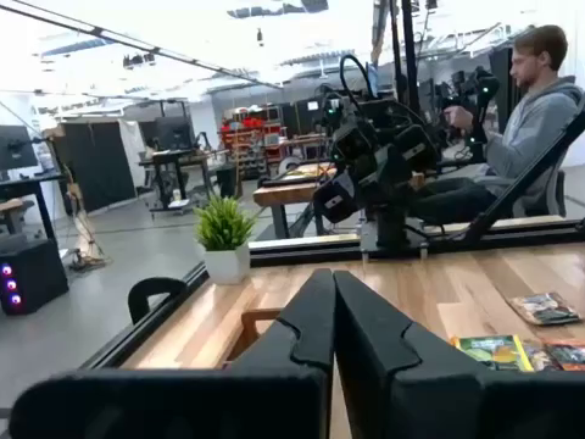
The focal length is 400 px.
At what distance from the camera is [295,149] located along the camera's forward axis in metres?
4.000

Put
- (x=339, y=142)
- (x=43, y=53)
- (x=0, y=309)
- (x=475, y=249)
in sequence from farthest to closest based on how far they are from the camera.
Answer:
(x=43, y=53) > (x=0, y=309) > (x=475, y=249) > (x=339, y=142)

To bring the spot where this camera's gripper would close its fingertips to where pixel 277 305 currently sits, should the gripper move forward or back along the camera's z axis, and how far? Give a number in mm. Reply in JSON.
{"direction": "forward", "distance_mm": 480}

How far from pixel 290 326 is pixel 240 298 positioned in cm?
58.7

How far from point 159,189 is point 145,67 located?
1427 mm

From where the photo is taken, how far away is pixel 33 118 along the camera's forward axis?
4613 mm

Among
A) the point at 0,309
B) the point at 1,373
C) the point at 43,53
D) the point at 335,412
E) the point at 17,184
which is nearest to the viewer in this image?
the point at 335,412

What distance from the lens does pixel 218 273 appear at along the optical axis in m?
0.731

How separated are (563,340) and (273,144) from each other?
12.578ft

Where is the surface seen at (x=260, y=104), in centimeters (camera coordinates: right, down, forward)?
(-37.7, -134.9, 464.8)

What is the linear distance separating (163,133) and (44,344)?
2.771m

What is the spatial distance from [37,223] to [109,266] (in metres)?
1.000

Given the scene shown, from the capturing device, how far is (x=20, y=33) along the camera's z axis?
14.250ft

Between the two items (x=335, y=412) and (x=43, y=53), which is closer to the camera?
(x=335, y=412)

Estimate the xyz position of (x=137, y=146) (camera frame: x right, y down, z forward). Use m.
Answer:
(-1.887, -0.881, 4.842)

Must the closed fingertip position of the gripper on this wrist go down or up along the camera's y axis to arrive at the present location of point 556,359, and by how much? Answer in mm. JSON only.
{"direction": "down", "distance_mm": 110}

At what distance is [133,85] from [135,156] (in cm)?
82.8

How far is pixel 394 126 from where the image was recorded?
575 millimetres

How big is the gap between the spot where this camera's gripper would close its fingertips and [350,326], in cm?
2.8

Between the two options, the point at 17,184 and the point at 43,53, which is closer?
the point at 17,184

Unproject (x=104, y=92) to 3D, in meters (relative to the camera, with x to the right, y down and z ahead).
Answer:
(-2.228, -1.508, 4.716)

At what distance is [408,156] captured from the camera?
0.569 meters

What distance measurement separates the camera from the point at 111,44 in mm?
4519

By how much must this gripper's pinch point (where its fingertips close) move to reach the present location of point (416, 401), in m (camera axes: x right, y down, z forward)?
(0.003, 0.004, -0.058)

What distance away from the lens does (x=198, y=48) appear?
4564 millimetres

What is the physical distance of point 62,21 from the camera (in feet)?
13.851

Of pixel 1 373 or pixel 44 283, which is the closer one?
pixel 1 373
